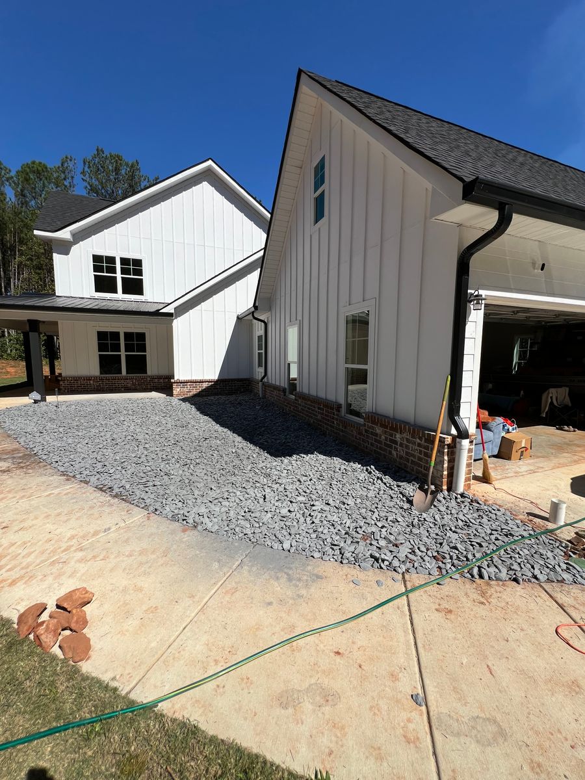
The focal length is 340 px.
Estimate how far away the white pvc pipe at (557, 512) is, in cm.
361.7
